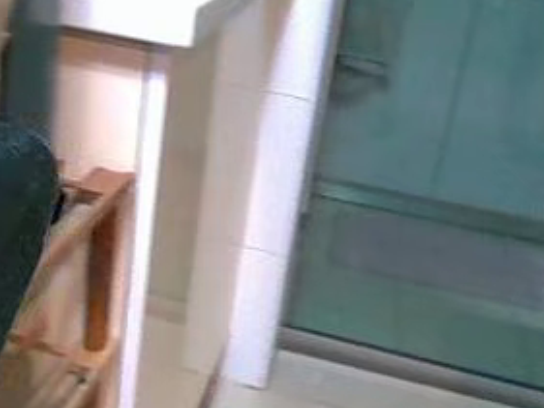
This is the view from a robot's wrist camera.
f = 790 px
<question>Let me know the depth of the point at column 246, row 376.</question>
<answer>Approximately 1.250 m.</answer>
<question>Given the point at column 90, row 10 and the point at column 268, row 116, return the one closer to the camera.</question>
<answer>Looks like the point at column 90, row 10.</answer>
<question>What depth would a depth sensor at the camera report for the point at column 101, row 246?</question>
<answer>It's about 0.703 m away.</answer>
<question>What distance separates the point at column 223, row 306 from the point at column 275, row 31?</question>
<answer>About 0.389 m, straight-line.</answer>
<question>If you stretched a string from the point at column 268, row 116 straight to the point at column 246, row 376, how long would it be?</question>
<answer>0.417 m or so.</answer>
